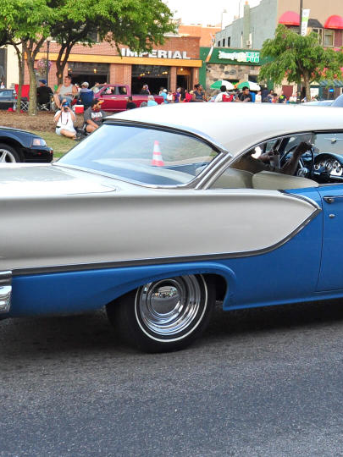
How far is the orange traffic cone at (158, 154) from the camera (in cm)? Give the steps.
Edges: (155, 140), (158, 166)
Actual size ≈ 16.0 cm
Size in the image = √((158 − 155)² + (166 − 140)²) = 26 px
Focal length ≈ 850 px
Distance from the camera = focal length × actual size ÷ size in the image = 850 × 16.0 ÷ 26 = 523.1 cm
